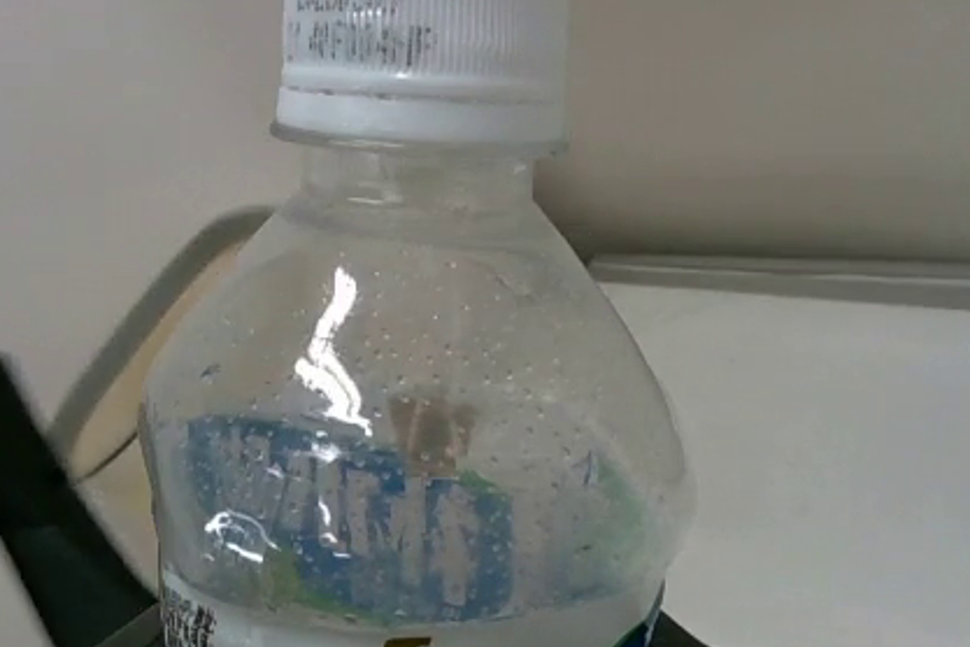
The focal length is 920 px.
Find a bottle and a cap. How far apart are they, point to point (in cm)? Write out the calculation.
Bottle: at (410, 436), depth ≈ 9.1 cm
Cap: at (417, 45), depth ≈ 8.6 cm
Offset across the image ≈ 3.7 cm
Depth offset = 9.1 - 8.6 = 0.5 cm
Total distance = √(offset across the image² + depth offset²) = √(3.7² + 0.5²) = 3.7 cm
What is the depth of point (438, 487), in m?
0.09
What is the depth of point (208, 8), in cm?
77.5
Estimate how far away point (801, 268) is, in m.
0.71
